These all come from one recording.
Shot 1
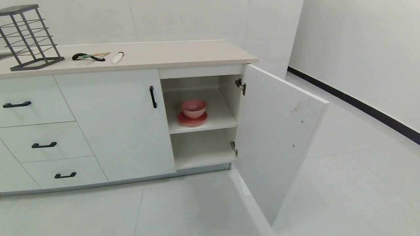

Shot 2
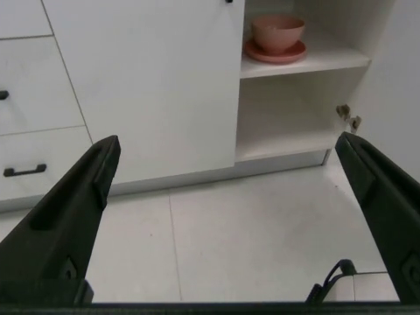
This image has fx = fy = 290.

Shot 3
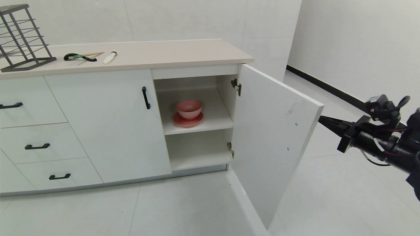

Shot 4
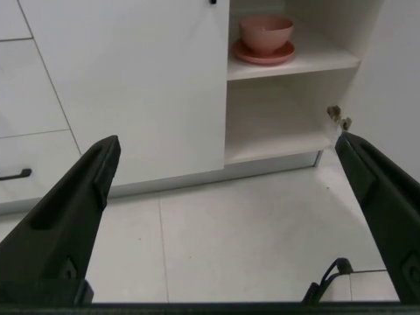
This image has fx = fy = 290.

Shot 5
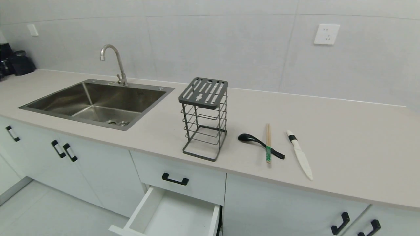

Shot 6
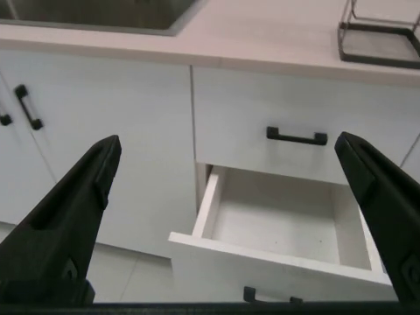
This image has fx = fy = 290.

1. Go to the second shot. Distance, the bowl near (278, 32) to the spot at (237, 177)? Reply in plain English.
Looks like 464 mm.
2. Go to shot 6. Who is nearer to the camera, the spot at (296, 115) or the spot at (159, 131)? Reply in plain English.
The spot at (296, 115), it seems.
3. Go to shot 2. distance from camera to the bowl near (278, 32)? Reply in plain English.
Roughly 732 mm from the viewpoint.
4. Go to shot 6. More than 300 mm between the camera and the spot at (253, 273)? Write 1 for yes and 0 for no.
1
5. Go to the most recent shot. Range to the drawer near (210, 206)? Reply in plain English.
The depth is 572 mm.
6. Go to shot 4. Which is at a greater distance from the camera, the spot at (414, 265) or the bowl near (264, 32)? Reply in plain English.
The farther one is the bowl near (264, 32).
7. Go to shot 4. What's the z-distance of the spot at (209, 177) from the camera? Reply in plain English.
It's about 956 mm away.
